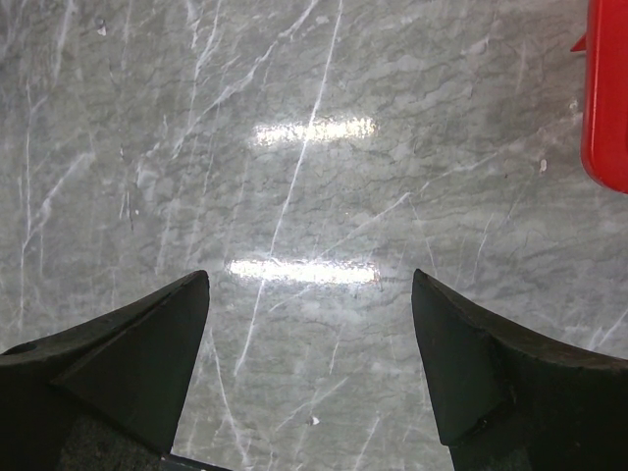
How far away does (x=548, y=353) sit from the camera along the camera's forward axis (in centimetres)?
7.2

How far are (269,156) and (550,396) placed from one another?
0.27 meters

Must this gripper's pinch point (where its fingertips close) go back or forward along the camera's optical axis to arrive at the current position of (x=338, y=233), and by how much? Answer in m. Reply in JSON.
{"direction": "forward", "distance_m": 0.141}

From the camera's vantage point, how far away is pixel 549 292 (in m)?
0.25

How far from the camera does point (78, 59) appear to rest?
0.35 metres

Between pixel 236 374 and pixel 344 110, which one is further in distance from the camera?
pixel 236 374

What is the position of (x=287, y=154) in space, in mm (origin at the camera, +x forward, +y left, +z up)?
(292, 26, 60)

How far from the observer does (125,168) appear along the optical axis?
0.35m

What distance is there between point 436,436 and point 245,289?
18.9 cm

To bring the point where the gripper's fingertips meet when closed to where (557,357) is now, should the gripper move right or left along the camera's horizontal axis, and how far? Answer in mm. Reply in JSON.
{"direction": "right", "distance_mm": 48}

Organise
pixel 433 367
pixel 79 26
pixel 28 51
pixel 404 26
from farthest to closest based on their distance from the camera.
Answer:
1. pixel 28 51
2. pixel 79 26
3. pixel 404 26
4. pixel 433 367

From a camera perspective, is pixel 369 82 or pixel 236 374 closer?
pixel 369 82

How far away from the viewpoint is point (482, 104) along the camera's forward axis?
0.24 metres

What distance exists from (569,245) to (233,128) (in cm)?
25.1

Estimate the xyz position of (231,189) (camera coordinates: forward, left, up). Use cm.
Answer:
(31.5, 7.4, 3.6)

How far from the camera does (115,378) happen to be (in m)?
0.08

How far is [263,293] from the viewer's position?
0.32 m

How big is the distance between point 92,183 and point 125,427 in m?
0.34

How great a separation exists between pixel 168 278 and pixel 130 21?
222 mm

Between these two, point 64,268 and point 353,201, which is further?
point 64,268

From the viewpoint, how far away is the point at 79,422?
71mm

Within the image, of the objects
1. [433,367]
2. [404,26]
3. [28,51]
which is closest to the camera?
[433,367]

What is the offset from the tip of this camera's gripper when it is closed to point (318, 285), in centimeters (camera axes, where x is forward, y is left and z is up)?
(15.4, -0.3, -2.2)

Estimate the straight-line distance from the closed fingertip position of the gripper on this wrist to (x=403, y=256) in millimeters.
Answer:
142

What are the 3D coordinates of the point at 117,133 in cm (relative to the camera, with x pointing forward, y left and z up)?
(34.5, 18.4, 9.0)

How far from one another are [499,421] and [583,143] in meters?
0.14

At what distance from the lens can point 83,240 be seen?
0.39 metres
